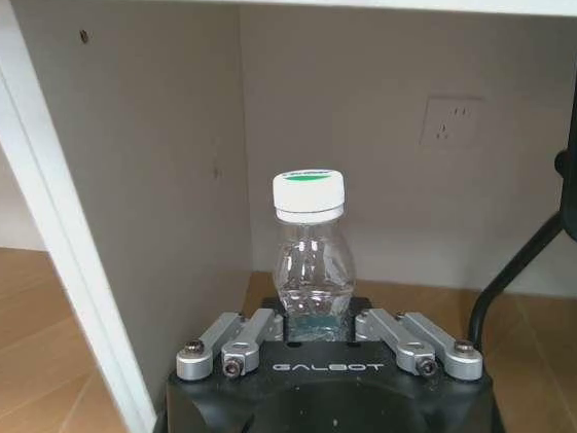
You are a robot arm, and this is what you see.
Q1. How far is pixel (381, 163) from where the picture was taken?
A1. 696 mm

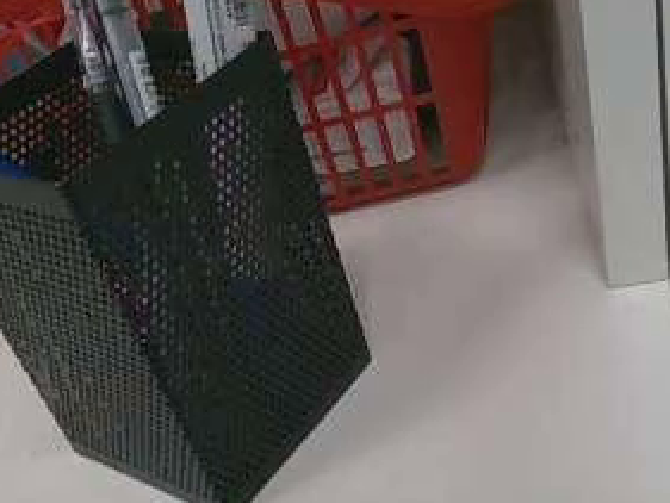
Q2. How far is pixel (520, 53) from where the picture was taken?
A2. 435 mm

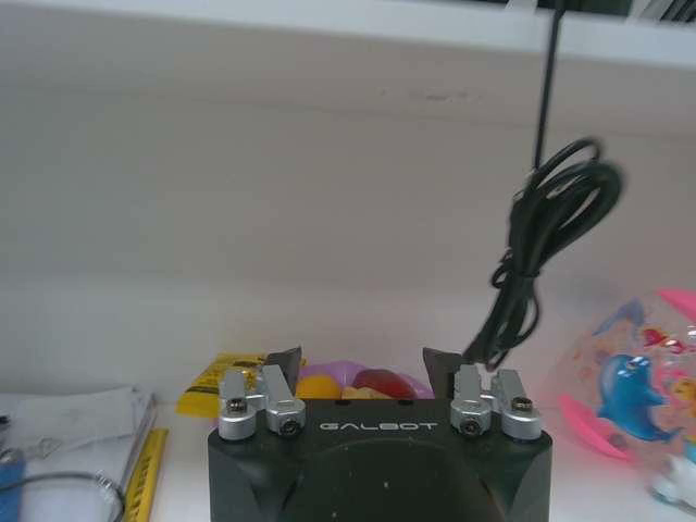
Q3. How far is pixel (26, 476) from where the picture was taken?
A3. 342 mm

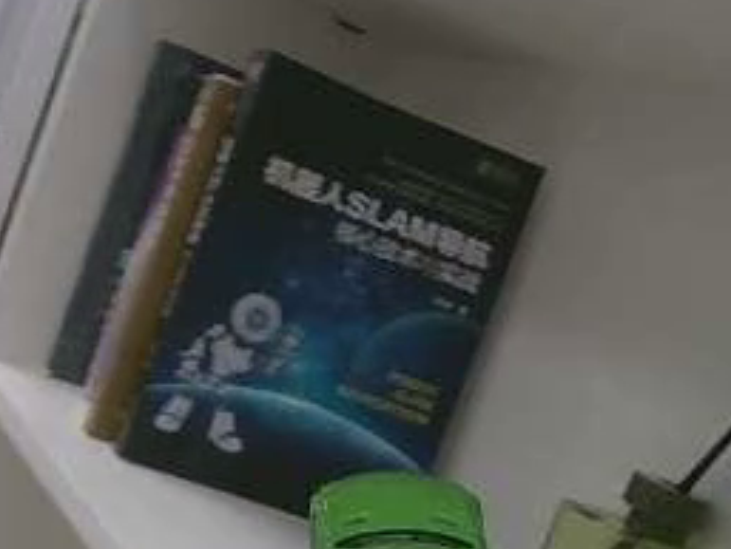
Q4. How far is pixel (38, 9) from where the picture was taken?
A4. 2128 mm

